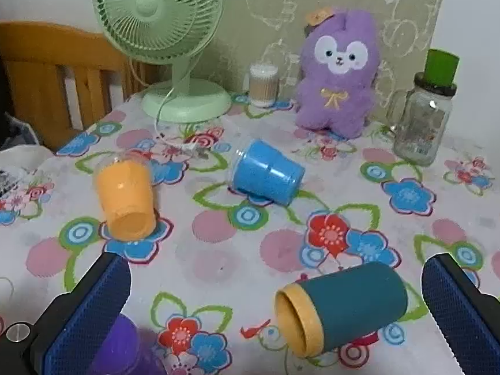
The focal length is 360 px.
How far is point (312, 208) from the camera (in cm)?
44.5
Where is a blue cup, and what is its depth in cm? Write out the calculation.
Pixel: (263, 170)
Edges: (237, 161), (300, 182)
Span in the image = sqrt((300 - 237)**2 + (182 - 161)**2) = 66 px
True span ~ 7.9 cm
Depth = focal length * true span / span in the image = 360 * 7.9 / 66 = 43.1 cm
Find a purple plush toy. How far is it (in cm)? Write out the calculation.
Pixel: (340, 58)
Edges: (301, 67), (373, 76)
Span in the image = sqrt((373 - 301)**2 + (76 - 67)**2) = 73 px
True span ~ 12.6 cm
Depth = focal length * true span / span in the image = 360 * 12.6 / 73 = 62.1 cm
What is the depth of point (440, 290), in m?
0.093
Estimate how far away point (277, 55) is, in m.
0.681
